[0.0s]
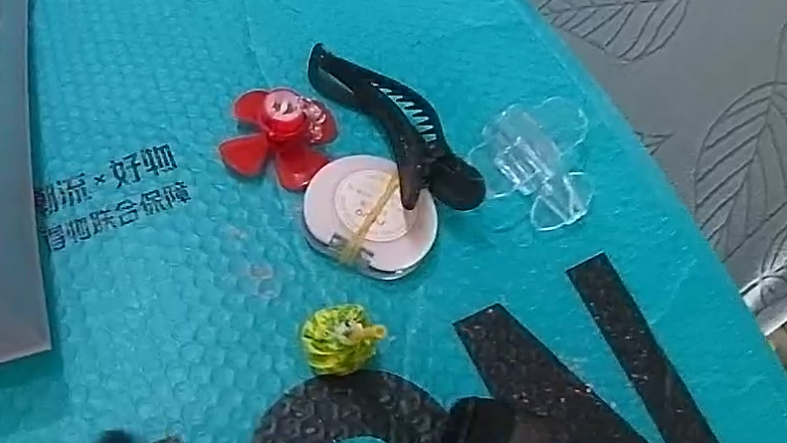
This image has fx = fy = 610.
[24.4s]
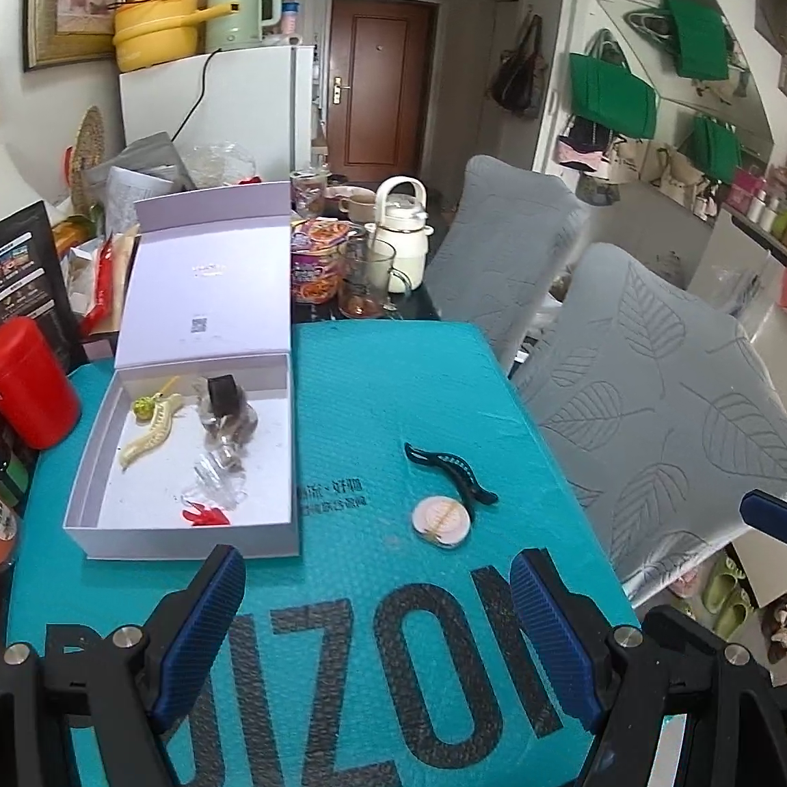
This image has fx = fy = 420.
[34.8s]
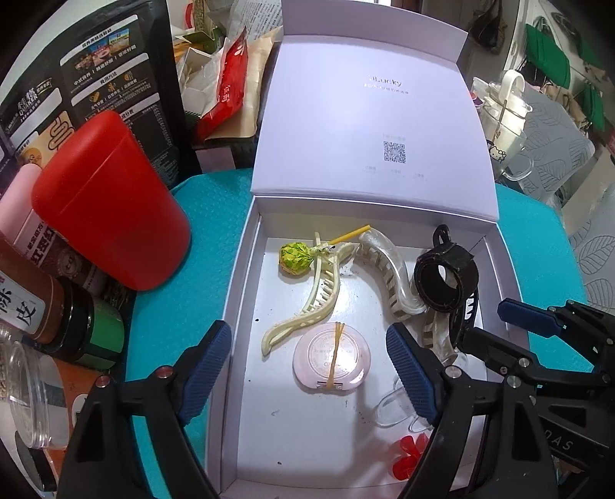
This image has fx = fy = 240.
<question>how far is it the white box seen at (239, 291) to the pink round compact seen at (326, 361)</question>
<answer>7.7 cm</answer>
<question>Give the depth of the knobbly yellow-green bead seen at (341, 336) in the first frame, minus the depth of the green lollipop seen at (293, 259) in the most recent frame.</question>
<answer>2.7 cm</answer>
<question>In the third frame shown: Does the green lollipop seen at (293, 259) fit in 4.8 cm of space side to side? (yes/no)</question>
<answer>Yes</answer>
